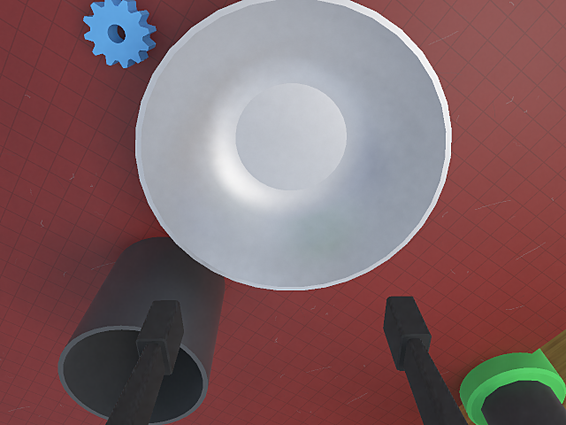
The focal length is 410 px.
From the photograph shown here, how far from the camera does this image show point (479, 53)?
9.80 inches

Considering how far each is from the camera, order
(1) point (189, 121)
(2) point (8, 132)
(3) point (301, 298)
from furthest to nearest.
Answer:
(3) point (301, 298) > (2) point (8, 132) > (1) point (189, 121)

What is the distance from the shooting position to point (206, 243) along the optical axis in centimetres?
26.4

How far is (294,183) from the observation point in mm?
285

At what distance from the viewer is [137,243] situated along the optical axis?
1.013 ft

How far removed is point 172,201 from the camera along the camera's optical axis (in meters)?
0.251

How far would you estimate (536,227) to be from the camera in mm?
309

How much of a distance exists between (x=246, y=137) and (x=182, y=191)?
0.054 metres

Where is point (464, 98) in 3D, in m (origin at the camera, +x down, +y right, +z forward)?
(-0.073, 0.117, 0.262)

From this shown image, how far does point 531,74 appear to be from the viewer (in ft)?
0.837

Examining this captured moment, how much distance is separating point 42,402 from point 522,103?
0.486m

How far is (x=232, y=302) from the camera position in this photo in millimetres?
341

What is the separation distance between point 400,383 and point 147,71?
0.349 metres

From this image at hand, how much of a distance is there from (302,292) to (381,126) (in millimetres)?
152

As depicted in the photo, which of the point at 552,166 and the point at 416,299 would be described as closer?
the point at 552,166

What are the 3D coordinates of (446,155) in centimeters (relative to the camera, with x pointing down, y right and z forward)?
(-3.1, 9.0, 22.5)

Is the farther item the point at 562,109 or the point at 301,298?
the point at 301,298
